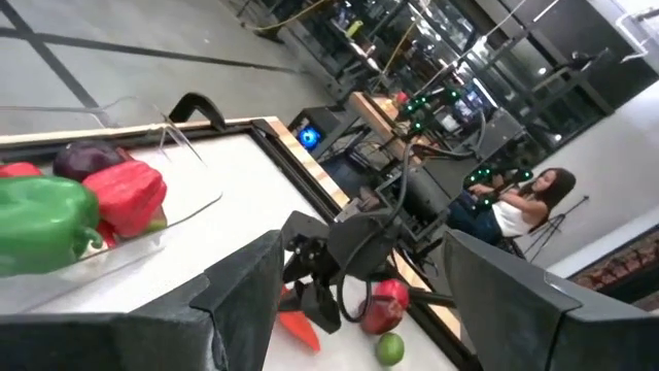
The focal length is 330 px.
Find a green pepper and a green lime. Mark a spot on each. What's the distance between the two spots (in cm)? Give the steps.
Green pepper: pixel (48, 205), depth ≈ 25.0 cm
Green lime: pixel (389, 348), depth ≈ 55.3 cm
Difference in the image plane ≈ 40.1 cm
Depth difference = 55.3 - 25.0 = 30.3 cm
Distance = sqrt(difference in the image plane^2 + depth difference^2) = sqrt(40.1^2 + 30.3^2) = 50.3 cm
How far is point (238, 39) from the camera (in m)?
3.490
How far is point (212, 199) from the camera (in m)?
0.540
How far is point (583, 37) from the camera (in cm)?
334.1
